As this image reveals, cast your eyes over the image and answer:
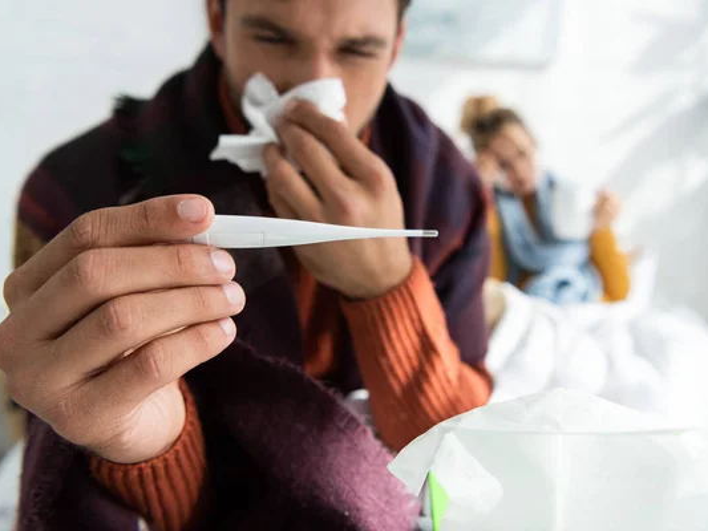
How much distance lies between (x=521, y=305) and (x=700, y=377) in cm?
29

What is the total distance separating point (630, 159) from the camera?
4.47 feet

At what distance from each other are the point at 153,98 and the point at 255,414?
383 mm

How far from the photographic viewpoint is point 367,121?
601 mm

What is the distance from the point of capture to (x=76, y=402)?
0.29 m

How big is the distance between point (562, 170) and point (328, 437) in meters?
1.21

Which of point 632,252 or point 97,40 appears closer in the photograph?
point 97,40

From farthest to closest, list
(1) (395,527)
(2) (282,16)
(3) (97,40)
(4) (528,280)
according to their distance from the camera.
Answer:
(4) (528,280) > (3) (97,40) > (2) (282,16) > (1) (395,527)

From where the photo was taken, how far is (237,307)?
0.30 m

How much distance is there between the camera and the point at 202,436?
441 millimetres

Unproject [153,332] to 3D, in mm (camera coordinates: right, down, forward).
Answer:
(-108, 36, 276)

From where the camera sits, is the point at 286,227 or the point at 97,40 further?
the point at 97,40

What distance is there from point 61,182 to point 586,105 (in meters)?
1.25

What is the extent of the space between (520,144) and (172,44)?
0.79m

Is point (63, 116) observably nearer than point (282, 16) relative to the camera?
No

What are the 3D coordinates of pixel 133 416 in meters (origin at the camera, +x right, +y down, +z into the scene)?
(-0.14, 0.10, 0.34)

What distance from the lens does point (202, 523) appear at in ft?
1.43

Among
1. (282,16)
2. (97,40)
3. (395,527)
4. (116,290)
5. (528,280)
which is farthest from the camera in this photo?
(528,280)

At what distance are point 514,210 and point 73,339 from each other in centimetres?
112

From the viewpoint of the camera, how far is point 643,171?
1368mm

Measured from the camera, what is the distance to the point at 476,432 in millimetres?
284

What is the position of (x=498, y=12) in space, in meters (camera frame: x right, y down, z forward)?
(0.35, -0.60, 1.19)

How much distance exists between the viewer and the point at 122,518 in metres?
0.39
